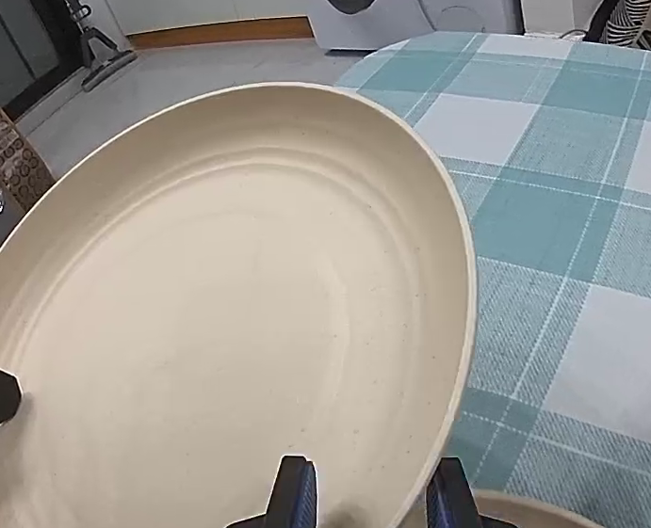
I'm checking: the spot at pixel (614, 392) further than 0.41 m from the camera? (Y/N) N
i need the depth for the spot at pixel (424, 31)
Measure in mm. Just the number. 1375
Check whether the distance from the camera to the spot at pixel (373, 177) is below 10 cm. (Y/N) N
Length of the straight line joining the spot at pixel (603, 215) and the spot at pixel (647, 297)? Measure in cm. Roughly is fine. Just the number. 6
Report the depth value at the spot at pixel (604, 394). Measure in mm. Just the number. 210
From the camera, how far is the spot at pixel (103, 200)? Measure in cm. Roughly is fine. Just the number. 22
